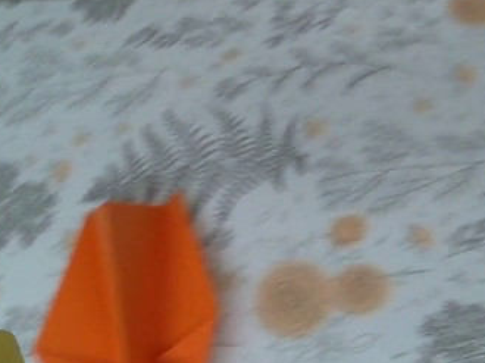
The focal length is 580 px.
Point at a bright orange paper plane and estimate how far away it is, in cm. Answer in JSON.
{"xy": [127, 337], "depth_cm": 30.4}
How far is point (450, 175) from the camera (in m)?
0.38
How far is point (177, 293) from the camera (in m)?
0.34
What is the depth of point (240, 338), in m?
0.34
